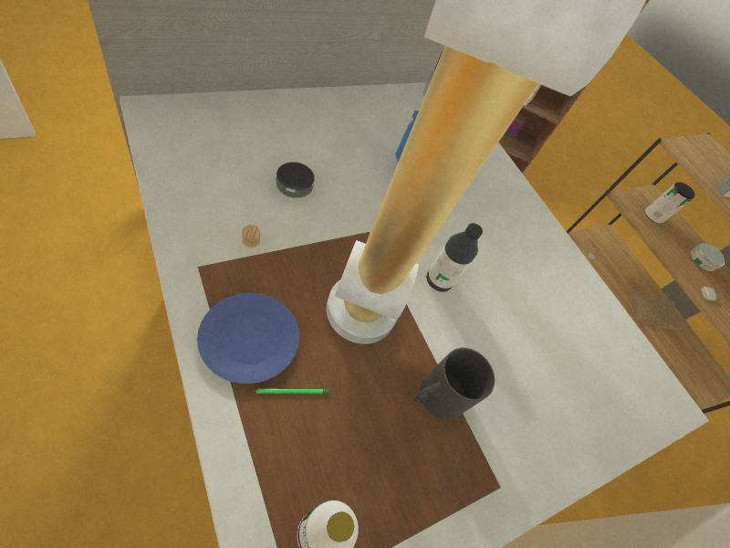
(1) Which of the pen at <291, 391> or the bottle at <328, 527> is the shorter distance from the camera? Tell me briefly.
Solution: the bottle
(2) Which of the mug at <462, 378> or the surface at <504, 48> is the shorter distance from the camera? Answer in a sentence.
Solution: The surface at <504, 48> is nearer the lens.
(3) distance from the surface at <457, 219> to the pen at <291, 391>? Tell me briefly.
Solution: approx 588 mm
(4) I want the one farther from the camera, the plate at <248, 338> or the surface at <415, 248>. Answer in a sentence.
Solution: That would be the plate at <248, 338>.
